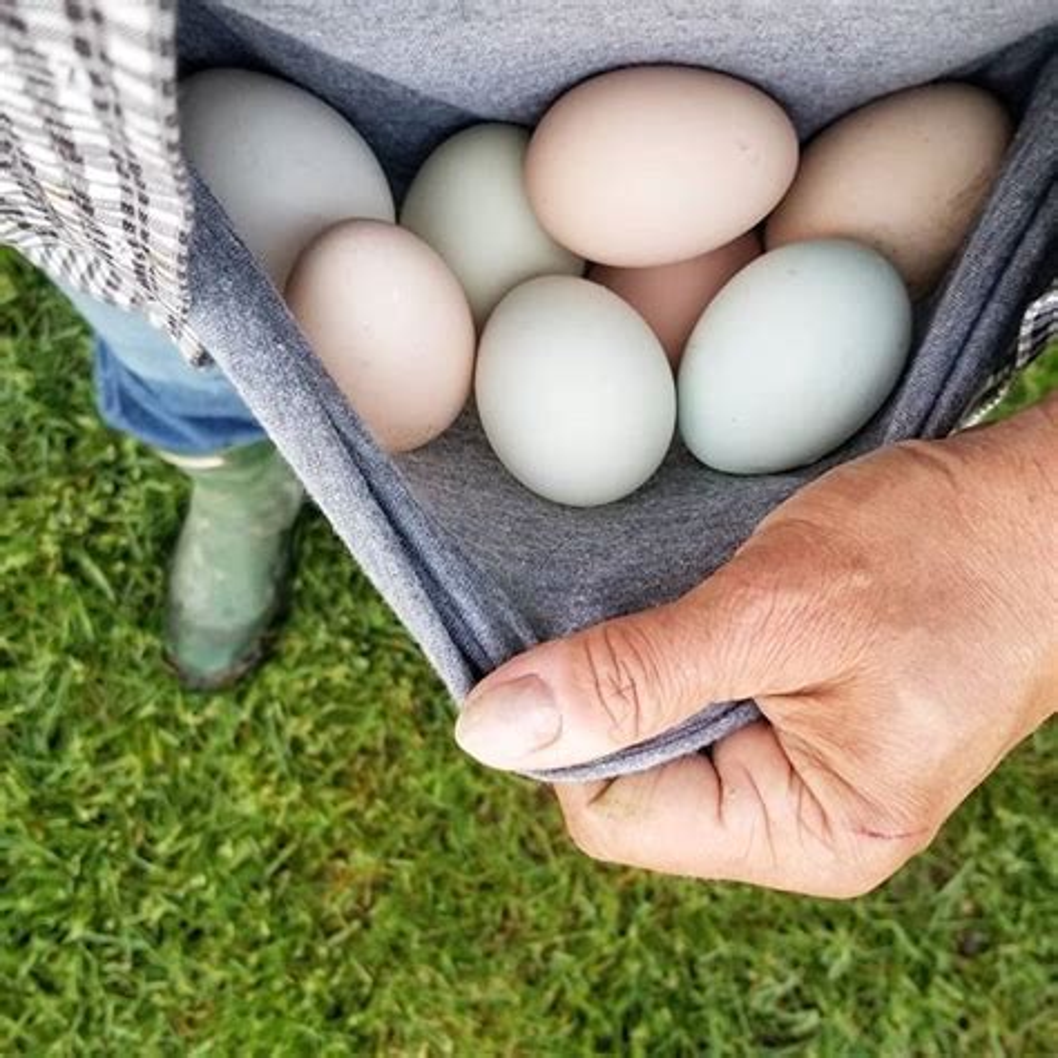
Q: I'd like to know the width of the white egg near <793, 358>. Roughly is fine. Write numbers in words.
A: four centimetres
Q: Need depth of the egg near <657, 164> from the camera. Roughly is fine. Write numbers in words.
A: fifty-five centimetres
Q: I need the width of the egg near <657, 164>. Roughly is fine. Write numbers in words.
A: four centimetres
